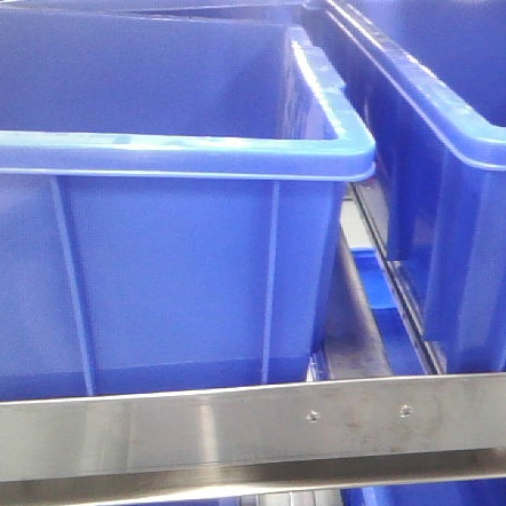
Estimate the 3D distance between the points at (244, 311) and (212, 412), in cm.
6.7
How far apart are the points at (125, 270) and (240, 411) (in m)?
0.11
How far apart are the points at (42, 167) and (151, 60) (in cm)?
34.7
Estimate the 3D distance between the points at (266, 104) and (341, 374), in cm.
34.1
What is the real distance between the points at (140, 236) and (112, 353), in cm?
8.0
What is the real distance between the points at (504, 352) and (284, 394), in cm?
13.5
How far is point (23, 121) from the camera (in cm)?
56.5
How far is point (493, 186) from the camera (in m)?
0.28
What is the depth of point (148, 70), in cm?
55.1
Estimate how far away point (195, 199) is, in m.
0.28
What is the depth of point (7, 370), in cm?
32.0
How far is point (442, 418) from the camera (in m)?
0.36
